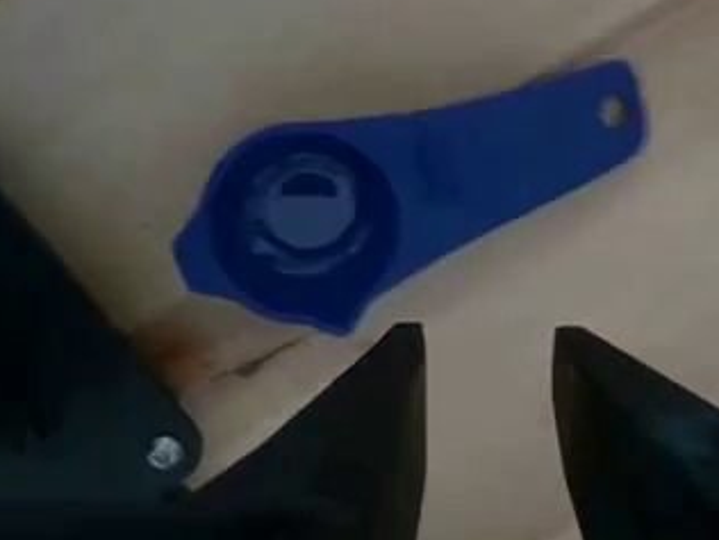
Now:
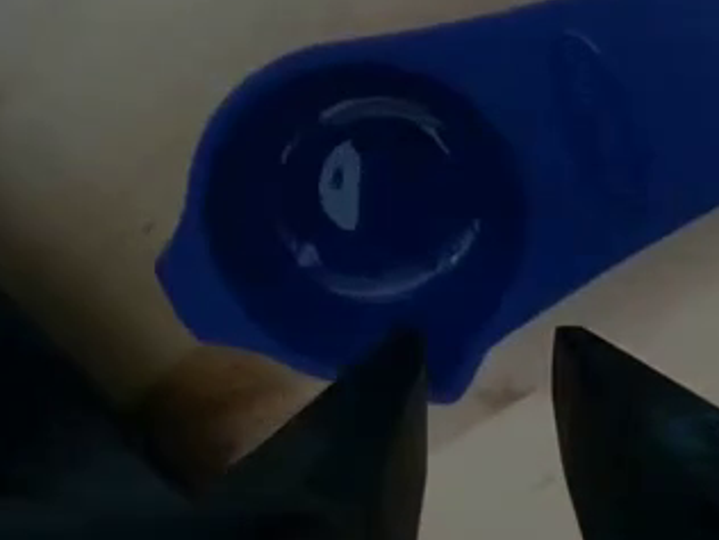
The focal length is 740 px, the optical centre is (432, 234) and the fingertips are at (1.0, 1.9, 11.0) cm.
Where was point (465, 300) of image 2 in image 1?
[359, 274]
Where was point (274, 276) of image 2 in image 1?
[248, 258]
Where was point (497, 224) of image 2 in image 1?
[381, 229]
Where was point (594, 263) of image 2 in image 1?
[435, 253]
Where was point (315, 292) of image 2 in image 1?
[270, 269]
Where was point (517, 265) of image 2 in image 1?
[392, 254]
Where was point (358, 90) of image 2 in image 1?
[312, 152]
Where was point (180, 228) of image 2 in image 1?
[190, 225]
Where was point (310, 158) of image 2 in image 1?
[272, 186]
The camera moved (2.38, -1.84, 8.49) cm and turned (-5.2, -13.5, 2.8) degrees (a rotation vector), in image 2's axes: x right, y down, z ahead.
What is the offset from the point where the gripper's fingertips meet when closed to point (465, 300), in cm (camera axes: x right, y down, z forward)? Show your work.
In image 1: (359, 274)
Lens distortion: small
Corrected for the turn = (359, 274) rotated by (5.2, 13.5, -2.8) degrees = (535, 206)
Disparity in y = 206 - 300 = -94 px
Pixels from centre = 206 - 234 = -28 px
Depth = (focal length * move down - pixels from centre * move ahead) / disparity = (740 * (-1.84) - (-28) * 8.49) / (-94) = (-1361.6 - (-237.72)) / (-94) = -1123.88 / (-94) = 12.0 cm
Right of the camera = (x - centre x) * depth / focal length = (465 - 432) * 12.0 / 740 = 0.5 cm
Down from the camera = (y - centre y) * depth / focal length = (300 - 234) * 12.0 / 740 = 1.1 cm
Offset = (right, down, depth) - fingertips = (0.5, 1.1, 12.0) - (1.0, 1.9, 11.0) = (-0.5, -0.8, 1.0) cm
Between the fingers? maybe
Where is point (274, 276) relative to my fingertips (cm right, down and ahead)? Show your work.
In image 1: (248, 258)
Lens distortion: small
Corrected for the turn = (248, 258) rotated by (5.2, 13.5, -2.8) degrees = (426, 195)
Disparity in x = 426 - 274 = 152 px
Pixels from centre = 426 - 432 = -6 px
Depth = (focal length * move right - pixels from centre * move ahead) / disparity = (740 * 2.38 - (-6) * 8.49) / 152 = (1761.2 - (-50.94)) / 152 = 1812.14 / 152 = 11.9 cm
Right of the camera = (x - centre x) * depth / focal length = (274 - 432) * 11.9 / 740 = -2.5 cm
Down from the camera = (y - centre y) * depth / focal length = (276 - 234) * 11.9 / 740 = 0.7 cm
Offset = (right, down, depth) - fingertips = (-2.5, 0.7, 11.9) - (1.0, 1.9, 11.0) = (-3.5, -1.2, 0.9) cm
Between the fingers? maybe
